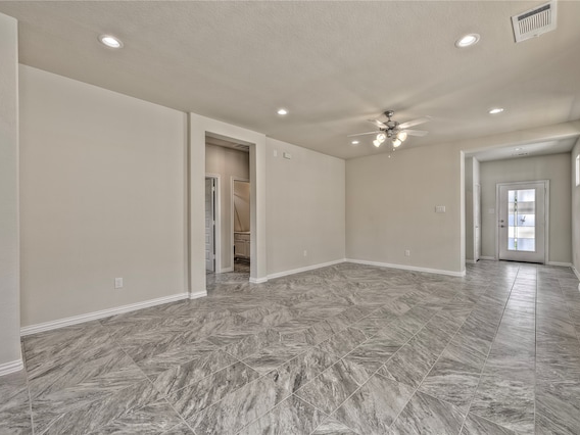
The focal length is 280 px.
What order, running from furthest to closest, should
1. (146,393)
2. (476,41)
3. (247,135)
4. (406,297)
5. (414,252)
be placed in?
(414,252) → (247,135) → (406,297) → (476,41) → (146,393)

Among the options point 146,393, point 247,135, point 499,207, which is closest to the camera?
point 146,393

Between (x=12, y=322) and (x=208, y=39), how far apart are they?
2831 millimetres

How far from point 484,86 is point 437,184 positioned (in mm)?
2849

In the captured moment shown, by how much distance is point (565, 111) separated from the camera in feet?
13.2

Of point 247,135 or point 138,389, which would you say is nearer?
point 138,389

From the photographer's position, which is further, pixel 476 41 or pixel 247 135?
pixel 247 135

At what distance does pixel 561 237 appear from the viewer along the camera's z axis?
6658 mm

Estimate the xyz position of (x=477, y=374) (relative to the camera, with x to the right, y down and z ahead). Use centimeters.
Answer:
(145, 121, 215)

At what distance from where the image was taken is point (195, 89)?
136 inches

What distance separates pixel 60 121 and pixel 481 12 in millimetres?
4144

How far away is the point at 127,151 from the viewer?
371 cm

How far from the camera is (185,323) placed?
10.9 ft

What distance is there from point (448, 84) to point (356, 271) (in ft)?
13.2

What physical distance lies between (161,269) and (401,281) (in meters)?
4.06

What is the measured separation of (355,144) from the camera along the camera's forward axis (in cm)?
591

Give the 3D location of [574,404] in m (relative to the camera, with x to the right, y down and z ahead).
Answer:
(1.85, 1.22, 1.79)

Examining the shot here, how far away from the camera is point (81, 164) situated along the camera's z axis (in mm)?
3341

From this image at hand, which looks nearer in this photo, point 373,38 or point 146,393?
point 146,393

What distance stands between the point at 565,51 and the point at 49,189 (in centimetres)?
530

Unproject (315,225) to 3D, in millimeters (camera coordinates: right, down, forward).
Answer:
(595, 181, 6610)

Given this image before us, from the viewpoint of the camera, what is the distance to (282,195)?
582cm

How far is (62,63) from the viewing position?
2.96m
